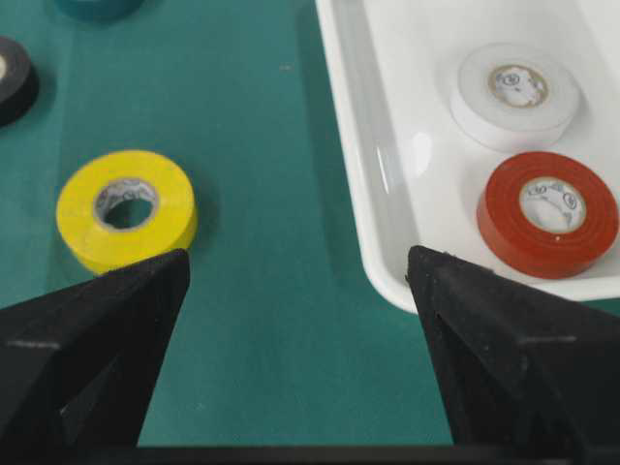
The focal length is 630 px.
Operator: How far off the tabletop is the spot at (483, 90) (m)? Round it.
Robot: approx. 0.02 m
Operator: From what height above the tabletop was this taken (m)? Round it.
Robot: approx. 0.31 m
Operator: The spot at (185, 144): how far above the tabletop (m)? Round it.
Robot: approx. 0.00 m
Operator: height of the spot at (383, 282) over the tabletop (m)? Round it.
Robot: approx. 0.04 m
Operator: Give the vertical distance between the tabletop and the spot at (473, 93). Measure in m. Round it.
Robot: approx. 0.02 m
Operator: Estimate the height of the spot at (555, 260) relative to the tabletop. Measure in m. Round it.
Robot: approx. 0.02 m
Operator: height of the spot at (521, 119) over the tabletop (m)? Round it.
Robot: approx. 0.02 m
